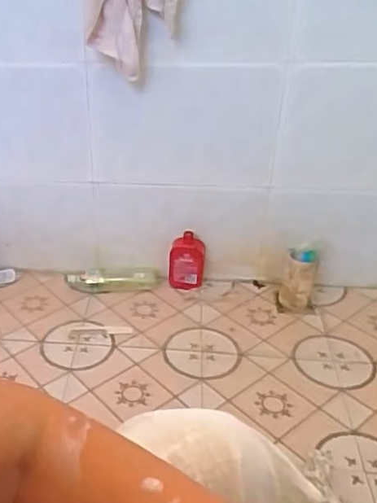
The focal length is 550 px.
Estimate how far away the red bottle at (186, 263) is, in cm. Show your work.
Edges: (189, 230), (185, 290)
Actual size ≈ 16.0 cm
Size in the image = sqrt((189 - 185)^2 + (290 - 230)^2) = 60 px
Depth = focal length * actual size / size in the image = 550 * 16.0 / 60 = 146.7 cm
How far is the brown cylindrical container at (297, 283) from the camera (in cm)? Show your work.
Edges: (305, 246), (293, 312)
Actual size ≈ 17.0 cm
Size in the image = sqrt((305 - 293)^2 + (312 - 246)^2) = 67 px
Depth = focal length * actual size / size in the image = 550 * 17.0 / 67 = 139.6 cm
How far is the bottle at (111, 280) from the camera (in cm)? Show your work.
Edges: (65, 282), (158, 279)
Actual size ≈ 25.2 cm
Size in the image = sqrt((158 - 65)^2 + (282 - 279)^2) = 93 px
Depth = focal length * actual size / size in the image = 550 * 25.2 / 93 = 149.0 cm
